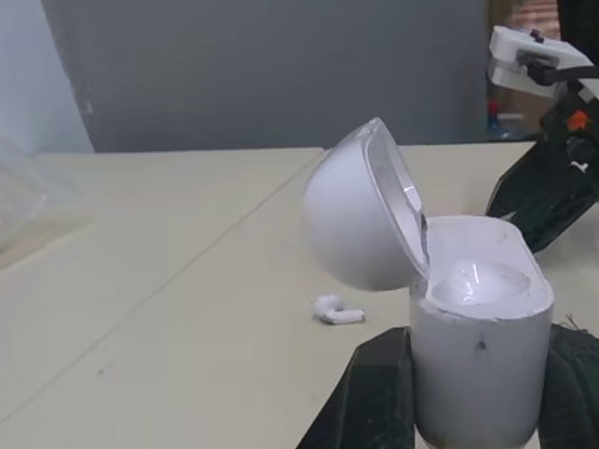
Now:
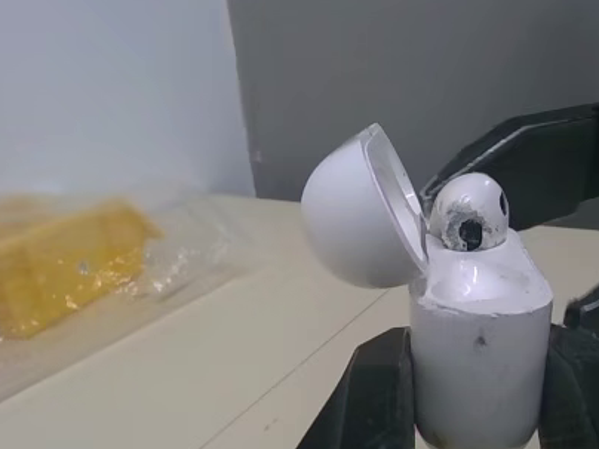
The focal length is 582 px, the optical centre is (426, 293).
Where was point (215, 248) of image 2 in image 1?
[34, 202]
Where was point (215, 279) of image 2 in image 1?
[41, 238]
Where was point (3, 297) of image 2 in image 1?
out of view
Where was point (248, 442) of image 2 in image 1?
[76, 393]
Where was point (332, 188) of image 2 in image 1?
moved
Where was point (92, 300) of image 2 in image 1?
out of view
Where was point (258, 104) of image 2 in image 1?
[80, 48]
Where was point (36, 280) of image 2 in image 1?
out of view
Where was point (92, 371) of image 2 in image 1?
out of view
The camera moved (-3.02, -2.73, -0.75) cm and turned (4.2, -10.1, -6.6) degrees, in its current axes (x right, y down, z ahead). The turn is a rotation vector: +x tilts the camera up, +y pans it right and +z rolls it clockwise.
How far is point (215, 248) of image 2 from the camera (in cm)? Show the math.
Match in image 1: (34, 202)
Lens distortion: too large to triangulate
Estimated depth ≈ 51.3 cm
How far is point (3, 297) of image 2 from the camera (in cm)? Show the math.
Match in image 1: out of view, so can't triangulate
Estimated depth ≈ 41.6 cm
